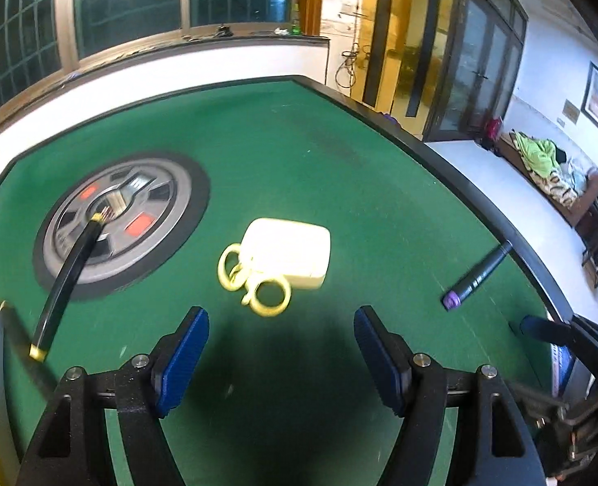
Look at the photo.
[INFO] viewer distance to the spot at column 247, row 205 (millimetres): 229
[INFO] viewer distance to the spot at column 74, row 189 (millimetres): 230
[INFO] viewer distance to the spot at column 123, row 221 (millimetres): 200
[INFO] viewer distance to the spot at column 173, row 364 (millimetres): 69
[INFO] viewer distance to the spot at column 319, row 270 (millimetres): 167
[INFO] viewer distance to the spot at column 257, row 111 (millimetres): 391
